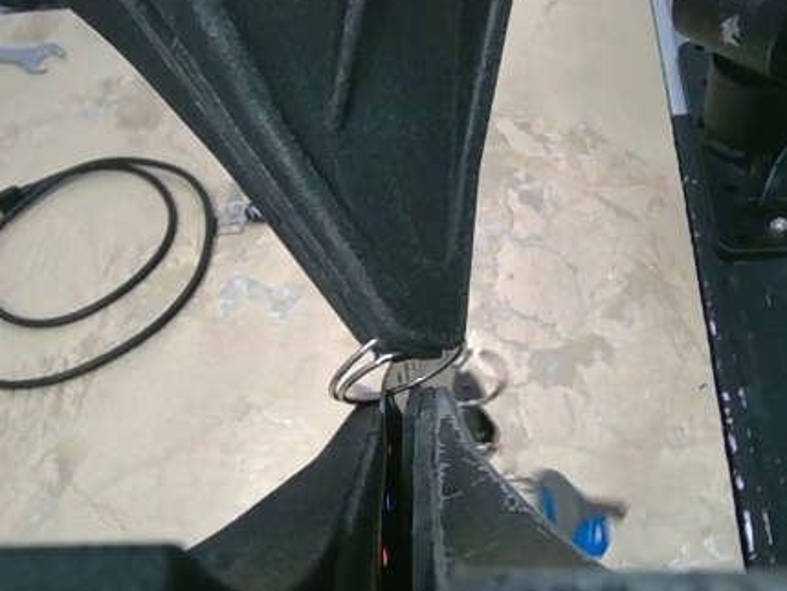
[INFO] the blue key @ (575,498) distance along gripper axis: 0.089 meters
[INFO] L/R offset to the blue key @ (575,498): right by 0.067 meters
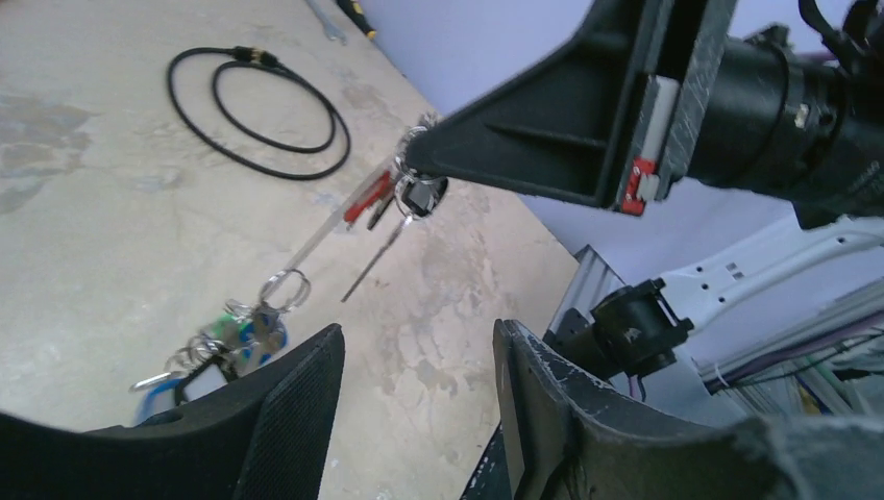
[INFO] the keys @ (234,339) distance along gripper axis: 0.084 meters
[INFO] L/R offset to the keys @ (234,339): left by 0.143 meters
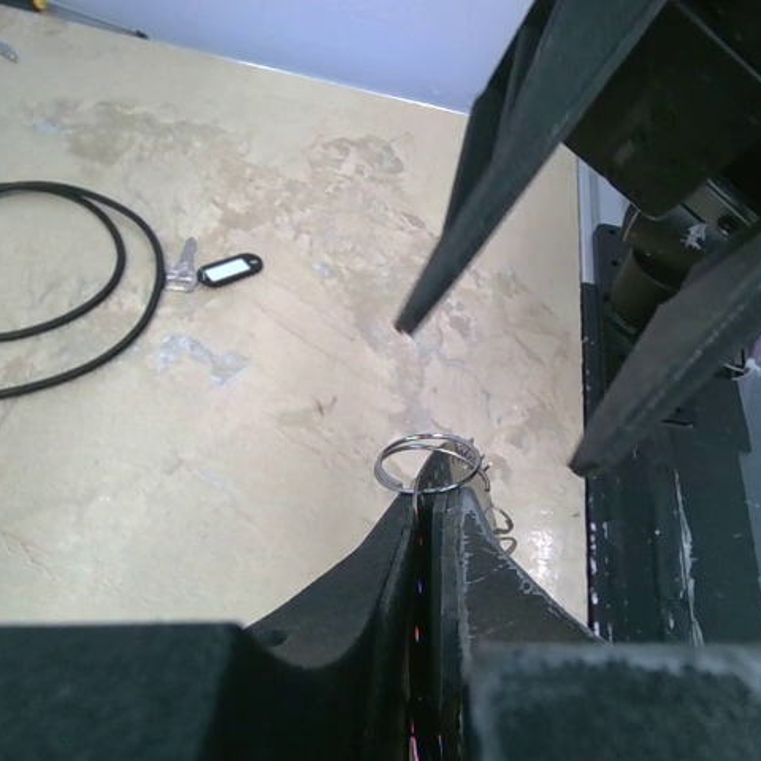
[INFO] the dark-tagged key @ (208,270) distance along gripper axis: 0.304 meters
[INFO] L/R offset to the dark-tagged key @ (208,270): left by 0.181 meters
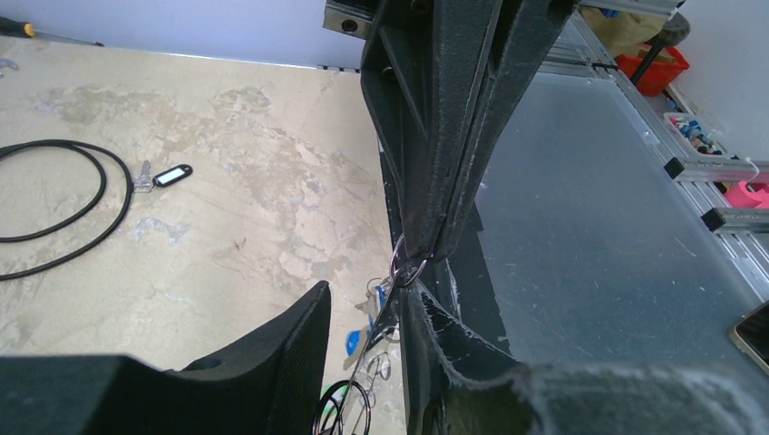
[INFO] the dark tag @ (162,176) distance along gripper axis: 0.276 meters
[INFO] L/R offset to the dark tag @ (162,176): left by 0.269 meters
